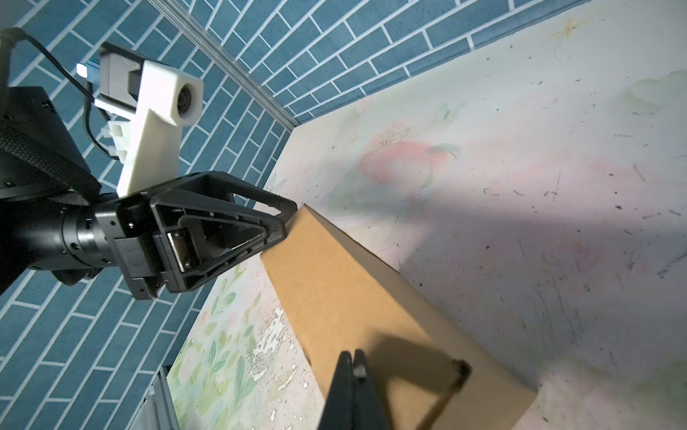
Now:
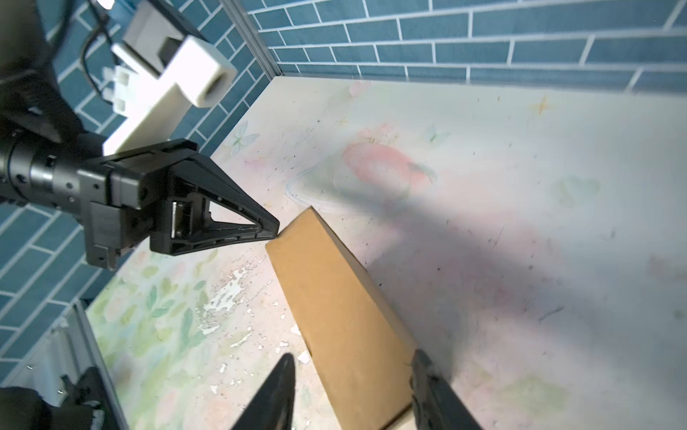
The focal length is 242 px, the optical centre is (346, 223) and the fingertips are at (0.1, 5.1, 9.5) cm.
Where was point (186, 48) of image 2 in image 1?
[145, 74]
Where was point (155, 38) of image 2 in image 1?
[121, 79]
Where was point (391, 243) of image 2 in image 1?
[424, 235]
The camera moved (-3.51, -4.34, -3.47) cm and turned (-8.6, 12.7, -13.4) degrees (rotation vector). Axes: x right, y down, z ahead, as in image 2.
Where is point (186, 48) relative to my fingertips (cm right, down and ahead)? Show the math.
Same point in image 1: (145, 74)
Lens distortion: small
Corrected for the turn = (145, 74) rotated by (8.6, -12.7, 13.4) degrees = (55, -105)
Parallax in y = -105 - 48 = -153 px
Pixels from centre = -105 - 223 = -328 px
Depth = (focal length * move down - pixels from centre * move ahead) / parallax = (242 * (-4.34) - (-328) * (-3.47)) / (-153) = (-1050.28 - 1138.16) / (-153) = -2188.44 / (-153) = 14.3 cm
Right of the camera: about -9.5 cm
Down from the camera: about -9.7 cm
Offset = (right, down, depth) - fingertips = (-9.5, -9.7, 14.3) - (0.1, 5.1, 9.5) = (-9.6, -14.8, 4.8) cm
Between the fingers? no
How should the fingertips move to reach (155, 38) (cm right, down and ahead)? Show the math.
Same point in image 1: (121, 79)
Lens distortion: small
Corrected for the turn = (121, 79) rotated by (8.6, -12.7, 13.4) degrees = (10, -115)
Parallax in y = -115 - 38 = -153 px
Pixels from centre = -115 - 223 = -338 px
Depth = (focal length * move down - pixels from centre * move ahead) / parallax = (242 * (-4.34) - (-338) * (-3.47)) / (-153) = (-1050.28 - 1172.86) / (-153) = -2223.14 / (-153) = 14.5 cm
Right of the camera: about -11.5 cm
Down from the camera: about -10.3 cm
Offset = (right, down, depth) - fingertips = (-11.5, -10.3, 14.5) - (0.1, 5.1, 9.5) = (-11.6, -15.4, 5.0) cm
Between the fingers? no
